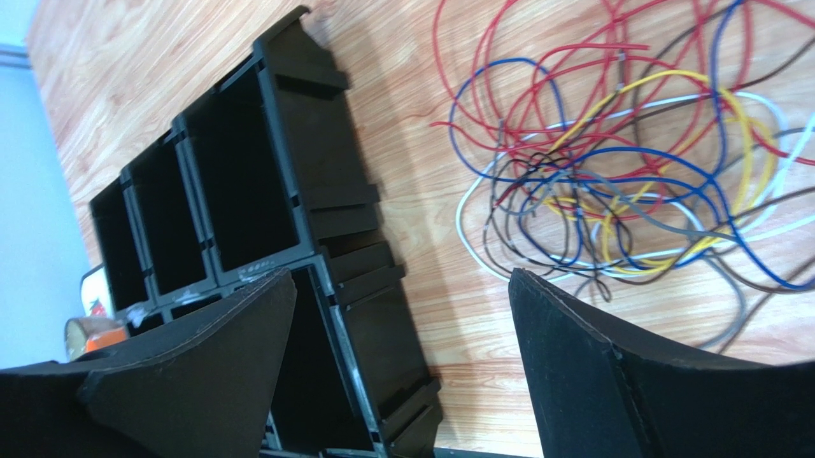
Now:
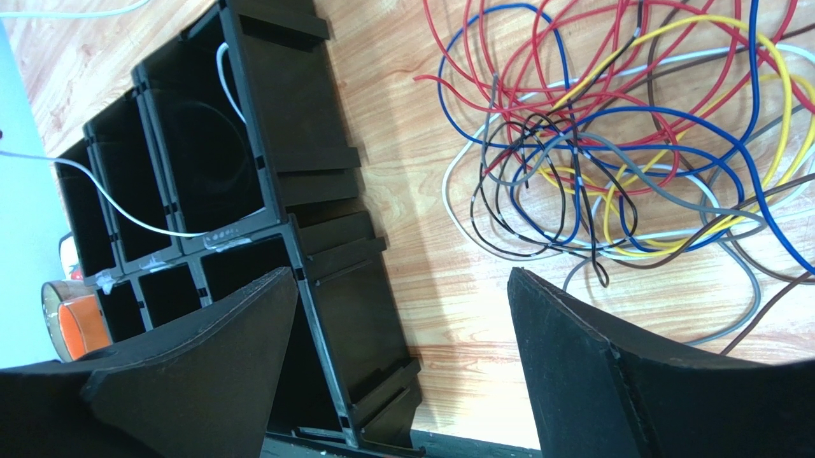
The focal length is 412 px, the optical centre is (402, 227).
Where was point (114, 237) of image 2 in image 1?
[148, 272]
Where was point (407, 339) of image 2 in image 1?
[427, 359]
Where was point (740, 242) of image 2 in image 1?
[723, 258]
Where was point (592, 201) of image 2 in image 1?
[591, 226]
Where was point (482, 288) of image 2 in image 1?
[497, 308]
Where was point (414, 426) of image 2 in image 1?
[436, 444]
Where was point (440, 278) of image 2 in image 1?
[457, 301]
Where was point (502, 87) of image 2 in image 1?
[507, 129]
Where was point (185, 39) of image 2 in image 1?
[218, 91]
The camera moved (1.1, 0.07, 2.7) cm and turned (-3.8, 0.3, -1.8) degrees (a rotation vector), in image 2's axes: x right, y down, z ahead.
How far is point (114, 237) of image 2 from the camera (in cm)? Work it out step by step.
Same point in image 1: (148, 272)
Lens distortion: small
Without the rotation = (148, 272) rotated by (3.8, -0.3, 1.8) degrees = (145, 237)
Disparity in x = 145 - 114 = 31 px
Pixels from centre = 145 - 402 = -257 px
Depth = (focal length · move right - pixels from centre · move ahead) / disparity = (412 · 1.1 - (-257) · 2.7) / 31 = (453.2 - (-693.9)) / 31 = 1147.1 / 31 = 37.0 cm
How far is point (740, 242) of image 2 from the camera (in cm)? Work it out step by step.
Same point in image 1: (723, 258)
Lens distortion: small
Without the rotation = (723, 258) rotated by (3.8, -0.3, 1.8) degrees = (718, 240)
Disparity in x = 718 - 740 = -22 px
Pixels from centre = 718 - 402 = 316 px
Depth = (focal length · move right - pixels from centre · move ahead) / disparity = (412 · 1.1 - 316 · 2.7) / (-22) = (453.2 - 853.2) / (-22) = -400 / (-22) = 18.2 cm
